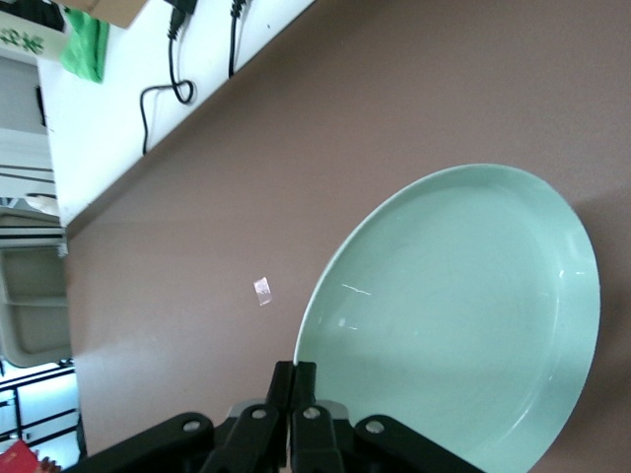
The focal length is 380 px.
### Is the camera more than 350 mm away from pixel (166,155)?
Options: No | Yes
Yes

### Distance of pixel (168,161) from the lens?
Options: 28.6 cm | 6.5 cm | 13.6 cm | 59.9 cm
59.9 cm

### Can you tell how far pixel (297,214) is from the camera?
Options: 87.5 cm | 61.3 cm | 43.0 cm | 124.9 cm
43.0 cm

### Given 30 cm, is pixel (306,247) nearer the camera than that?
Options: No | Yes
No

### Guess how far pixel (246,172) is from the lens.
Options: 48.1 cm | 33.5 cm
48.1 cm

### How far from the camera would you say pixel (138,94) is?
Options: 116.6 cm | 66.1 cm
66.1 cm

